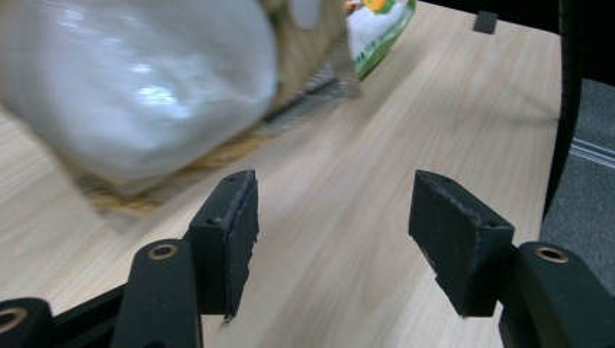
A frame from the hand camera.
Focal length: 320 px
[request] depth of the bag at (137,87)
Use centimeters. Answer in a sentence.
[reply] The bag at (137,87) is at a depth of 12.1 cm.
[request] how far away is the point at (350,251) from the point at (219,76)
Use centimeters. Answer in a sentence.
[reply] The point at (219,76) and the point at (350,251) sit about 11.4 cm from each other.
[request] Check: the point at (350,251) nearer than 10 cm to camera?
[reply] no
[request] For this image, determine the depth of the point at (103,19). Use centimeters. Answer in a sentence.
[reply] In camera coordinates, the point at (103,19) has a depth of 11.3 cm.
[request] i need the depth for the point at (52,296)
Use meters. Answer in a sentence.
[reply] From where the picture was taken, the point at (52,296) is about 0.163 m away.
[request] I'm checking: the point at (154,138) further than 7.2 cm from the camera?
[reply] yes
